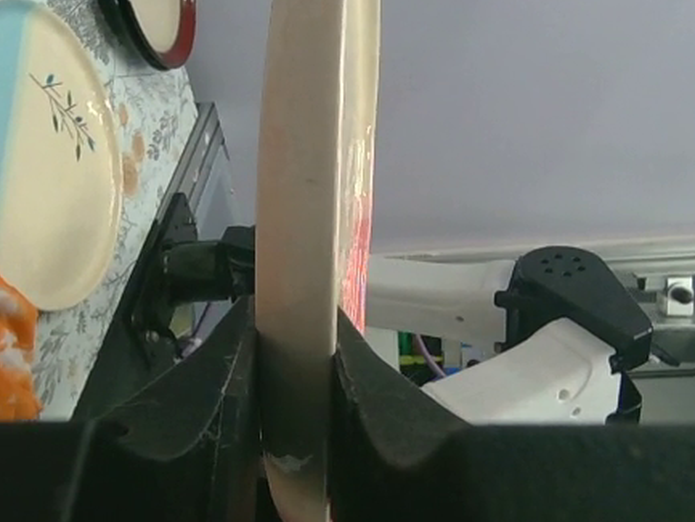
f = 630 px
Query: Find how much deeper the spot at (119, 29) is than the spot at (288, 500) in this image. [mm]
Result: 407 mm
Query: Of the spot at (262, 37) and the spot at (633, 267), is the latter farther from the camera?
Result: yep
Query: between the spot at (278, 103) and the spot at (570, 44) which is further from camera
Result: the spot at (570, 44)
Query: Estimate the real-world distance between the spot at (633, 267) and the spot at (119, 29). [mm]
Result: 779 mm
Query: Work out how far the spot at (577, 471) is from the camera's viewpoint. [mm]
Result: 33 mm
